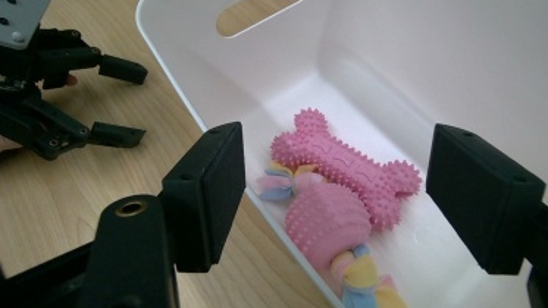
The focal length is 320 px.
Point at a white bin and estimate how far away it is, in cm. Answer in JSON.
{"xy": [420, 43], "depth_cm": 25.7}
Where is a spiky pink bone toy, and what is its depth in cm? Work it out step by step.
Pixel: (388, 182)
Opposite edges: (296, 130), (399, 200)
Apparent span = √((399 − 296)² + (200 − 130)²) = 125 px
Actual span ≈ 9.7 cm
Distance from the camera = focal length × actual span ÷ apparent span = 320 × 9.7 ÷ 125 = 24.8 cm
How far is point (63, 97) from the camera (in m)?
0.330
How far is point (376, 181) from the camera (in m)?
0.238
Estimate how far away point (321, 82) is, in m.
0.321
